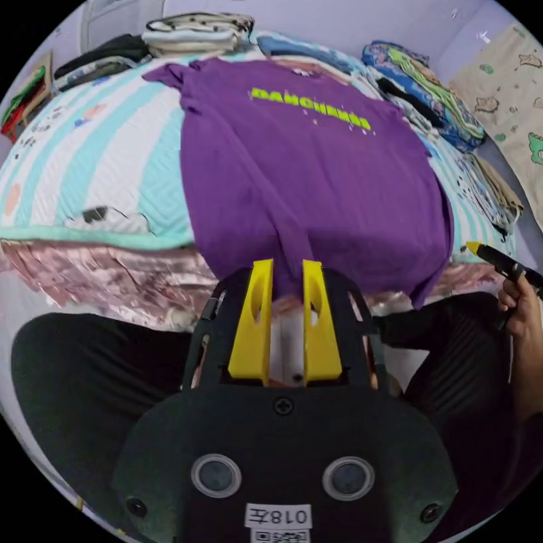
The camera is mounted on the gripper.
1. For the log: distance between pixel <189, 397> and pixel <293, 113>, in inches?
18.3
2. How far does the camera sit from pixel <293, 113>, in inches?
12.2
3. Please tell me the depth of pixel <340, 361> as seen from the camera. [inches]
2.5
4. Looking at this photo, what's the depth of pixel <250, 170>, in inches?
9.3
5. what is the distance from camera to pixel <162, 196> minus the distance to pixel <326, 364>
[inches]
6.1
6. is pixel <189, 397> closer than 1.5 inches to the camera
no
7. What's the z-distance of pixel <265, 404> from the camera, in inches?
1.9
